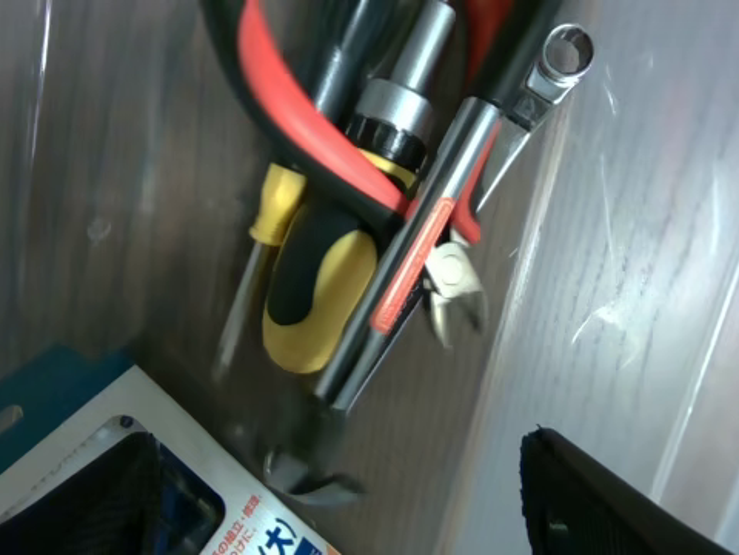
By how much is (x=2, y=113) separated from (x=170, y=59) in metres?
0.061

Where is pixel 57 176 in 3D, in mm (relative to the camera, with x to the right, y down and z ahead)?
(-106, -34, 166)

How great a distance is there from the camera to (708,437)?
0.169m

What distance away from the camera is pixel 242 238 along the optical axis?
166 mm

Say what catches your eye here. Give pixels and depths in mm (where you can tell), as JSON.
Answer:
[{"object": "blue-and-white box", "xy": [34, 454], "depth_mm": 131}, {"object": "yellow-handled screwdriver", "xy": [311, 301], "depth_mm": 136}, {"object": "wrench", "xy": [565, 56]}]

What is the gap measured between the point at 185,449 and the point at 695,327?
0.553 ft

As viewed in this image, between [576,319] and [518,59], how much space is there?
8.4 centimetres

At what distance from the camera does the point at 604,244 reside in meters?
0.161

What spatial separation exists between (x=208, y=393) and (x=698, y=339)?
166mm

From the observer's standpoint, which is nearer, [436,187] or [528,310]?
[436,187]

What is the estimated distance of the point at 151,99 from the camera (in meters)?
0.161

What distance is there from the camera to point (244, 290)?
16.9 cm

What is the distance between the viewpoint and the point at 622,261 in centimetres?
16.1

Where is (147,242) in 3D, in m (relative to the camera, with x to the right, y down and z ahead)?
(-0.076, -0.012, 0.168)

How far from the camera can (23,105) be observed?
0.535 ft

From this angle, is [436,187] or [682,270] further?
[682,270]

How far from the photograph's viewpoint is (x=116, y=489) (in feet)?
0.250
